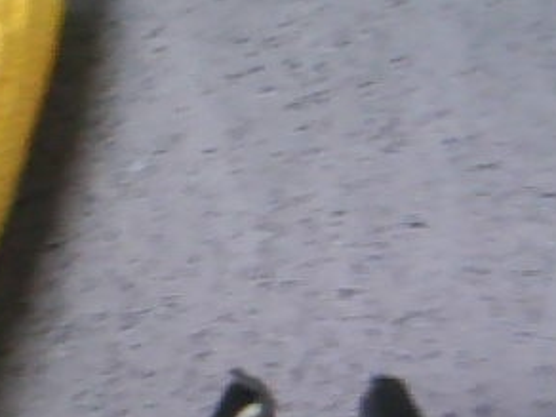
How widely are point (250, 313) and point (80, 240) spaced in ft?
0.167

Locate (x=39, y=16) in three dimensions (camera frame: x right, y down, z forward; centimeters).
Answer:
(-6.4, -5.1, 25.2)

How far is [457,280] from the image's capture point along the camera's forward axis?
230 mm

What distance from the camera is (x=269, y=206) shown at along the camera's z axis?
0.247 metres

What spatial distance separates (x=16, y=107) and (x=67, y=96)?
3.4 centimetres

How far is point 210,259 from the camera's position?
242 millimetres

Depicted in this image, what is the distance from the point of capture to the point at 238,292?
0.237m

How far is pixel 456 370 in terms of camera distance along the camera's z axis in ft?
0.722

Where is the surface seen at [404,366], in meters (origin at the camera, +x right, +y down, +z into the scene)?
(0.030, 0.038, 0.222)

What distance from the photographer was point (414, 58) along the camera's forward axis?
26.4 cm

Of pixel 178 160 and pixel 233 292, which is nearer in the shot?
pixel 233 292

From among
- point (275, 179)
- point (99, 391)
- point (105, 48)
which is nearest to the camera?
point (99, 391)

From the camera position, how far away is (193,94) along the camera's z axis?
10.52 inches

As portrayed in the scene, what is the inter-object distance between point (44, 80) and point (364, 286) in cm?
10.4

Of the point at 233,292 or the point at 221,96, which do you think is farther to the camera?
the point at 221,96

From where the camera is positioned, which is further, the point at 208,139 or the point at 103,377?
the point at 208,139

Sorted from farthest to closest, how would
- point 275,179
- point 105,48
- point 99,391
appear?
point 105,48 > point 275,179 > point 99,391

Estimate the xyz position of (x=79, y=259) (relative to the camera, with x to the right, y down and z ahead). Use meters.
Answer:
(-0.052, 0.013, 0.247)

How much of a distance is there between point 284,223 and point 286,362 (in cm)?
3.8

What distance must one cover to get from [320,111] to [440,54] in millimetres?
38

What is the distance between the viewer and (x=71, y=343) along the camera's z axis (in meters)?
0.236

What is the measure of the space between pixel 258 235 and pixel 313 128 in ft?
0.116

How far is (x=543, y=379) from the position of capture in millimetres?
216
